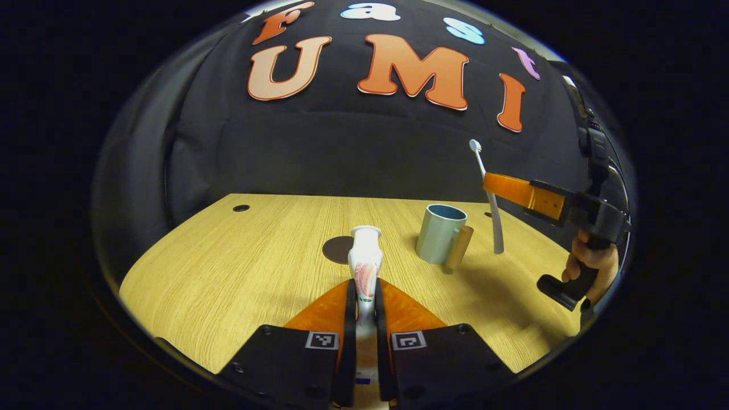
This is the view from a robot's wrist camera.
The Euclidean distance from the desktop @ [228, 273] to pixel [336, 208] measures 15.3 in.
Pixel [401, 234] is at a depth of 17.5 in.
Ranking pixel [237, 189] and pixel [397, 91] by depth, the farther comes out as pixel [237, 189].
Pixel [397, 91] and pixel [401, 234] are 20.4 in apart.
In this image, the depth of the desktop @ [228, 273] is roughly 9.5 in.
